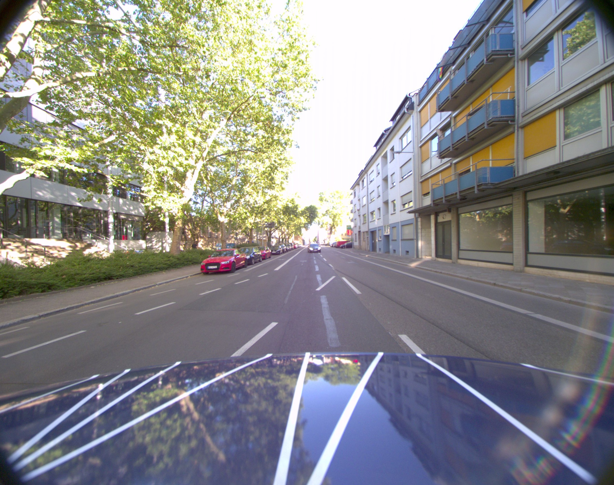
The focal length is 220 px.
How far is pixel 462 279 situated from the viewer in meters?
9.22

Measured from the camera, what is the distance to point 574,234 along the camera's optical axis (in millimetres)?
12711

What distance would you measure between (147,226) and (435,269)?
48229mm

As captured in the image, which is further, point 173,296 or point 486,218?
point 486,218

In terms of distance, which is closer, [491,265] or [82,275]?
[82,275]

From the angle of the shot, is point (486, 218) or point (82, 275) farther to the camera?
point (486, 218)

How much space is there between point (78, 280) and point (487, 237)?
20.0 meters

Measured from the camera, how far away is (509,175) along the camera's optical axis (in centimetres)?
904

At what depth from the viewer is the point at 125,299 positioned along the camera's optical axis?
7613mm

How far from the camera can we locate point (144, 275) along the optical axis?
11.2 metres

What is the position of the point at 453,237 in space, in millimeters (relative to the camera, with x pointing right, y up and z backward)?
(8864, 471, -13158)

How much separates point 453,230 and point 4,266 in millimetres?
20152

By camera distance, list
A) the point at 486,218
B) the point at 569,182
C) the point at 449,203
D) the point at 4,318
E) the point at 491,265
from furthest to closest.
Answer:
the point at 486,218 → the point at 449,203 → the point at 491,265 → the point at 569,182 → the point at 4,318

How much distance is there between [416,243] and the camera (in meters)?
17.3

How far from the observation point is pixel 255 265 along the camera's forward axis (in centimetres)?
1780

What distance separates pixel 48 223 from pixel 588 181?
32283 millimetres

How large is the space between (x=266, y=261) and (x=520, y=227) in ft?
58.0

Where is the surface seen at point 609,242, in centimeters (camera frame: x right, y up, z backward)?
(2041, 15, -1459)

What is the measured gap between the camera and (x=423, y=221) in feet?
55.2

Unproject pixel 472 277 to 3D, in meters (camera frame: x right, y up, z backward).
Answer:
(7.02, -1.40, -9.20)

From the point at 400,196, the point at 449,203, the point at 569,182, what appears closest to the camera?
the point at 569,182

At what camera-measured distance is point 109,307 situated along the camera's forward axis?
659cm

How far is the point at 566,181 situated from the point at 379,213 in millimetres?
20865
